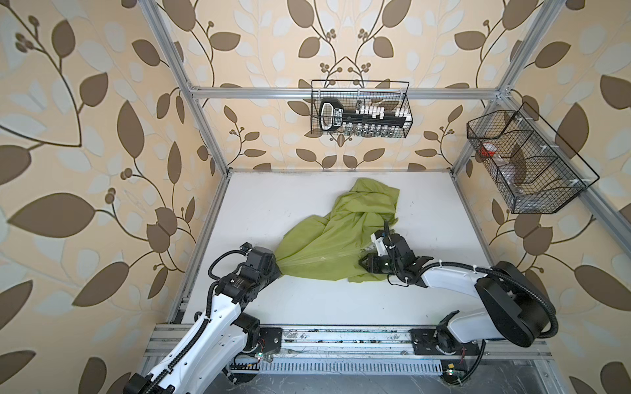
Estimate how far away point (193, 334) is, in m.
0.475
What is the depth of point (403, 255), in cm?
71.0
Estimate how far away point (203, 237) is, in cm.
104.9
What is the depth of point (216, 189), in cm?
122.2
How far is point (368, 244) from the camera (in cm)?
93.5
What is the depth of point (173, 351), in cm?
45.3
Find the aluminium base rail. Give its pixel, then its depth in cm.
(299, 342), 76.8 cm
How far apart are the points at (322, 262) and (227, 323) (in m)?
0.413
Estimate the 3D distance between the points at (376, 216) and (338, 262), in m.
0.251
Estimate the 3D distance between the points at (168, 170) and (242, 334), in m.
0.594
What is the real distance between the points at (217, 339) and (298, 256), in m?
0.380
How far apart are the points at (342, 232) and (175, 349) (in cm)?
60.0
